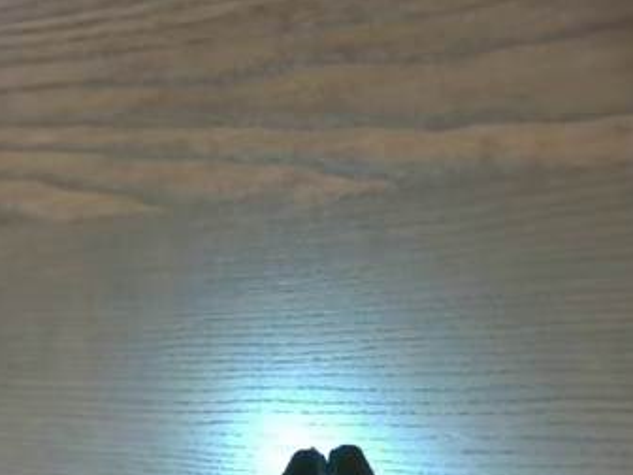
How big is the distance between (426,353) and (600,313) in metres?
0.066

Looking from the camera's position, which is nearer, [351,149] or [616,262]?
[616,262]

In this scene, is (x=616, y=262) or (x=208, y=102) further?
(x=208, y=102)

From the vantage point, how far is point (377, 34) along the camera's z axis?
23.9cm

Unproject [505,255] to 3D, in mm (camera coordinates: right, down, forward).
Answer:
(72, 7, 232)

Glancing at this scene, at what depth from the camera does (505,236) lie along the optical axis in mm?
232

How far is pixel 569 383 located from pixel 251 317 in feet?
0.430

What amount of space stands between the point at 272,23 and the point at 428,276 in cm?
11.9

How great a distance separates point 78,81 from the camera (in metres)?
0.279

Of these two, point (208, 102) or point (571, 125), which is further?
point (208, 102)

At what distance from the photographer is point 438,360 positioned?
24.3 centimetres

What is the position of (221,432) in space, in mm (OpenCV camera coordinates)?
(-43, 88, 273)

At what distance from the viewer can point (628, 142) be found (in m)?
0.217

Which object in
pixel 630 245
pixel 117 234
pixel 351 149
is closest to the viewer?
pixel 630 245

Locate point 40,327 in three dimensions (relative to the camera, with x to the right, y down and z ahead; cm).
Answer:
(-13.5, 4.4, 29.7)

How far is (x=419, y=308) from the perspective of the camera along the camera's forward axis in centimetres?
24.3

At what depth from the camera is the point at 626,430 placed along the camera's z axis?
8.84 inches

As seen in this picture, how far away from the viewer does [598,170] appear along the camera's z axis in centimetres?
22.1

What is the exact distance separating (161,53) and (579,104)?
0.170 m

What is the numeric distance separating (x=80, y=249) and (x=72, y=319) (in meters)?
0.034

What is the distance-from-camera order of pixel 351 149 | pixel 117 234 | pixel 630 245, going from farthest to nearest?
pixel 117 234
pixel 351 149
pixel 630 245

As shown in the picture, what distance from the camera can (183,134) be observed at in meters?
0.266

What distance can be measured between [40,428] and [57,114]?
15.5cm
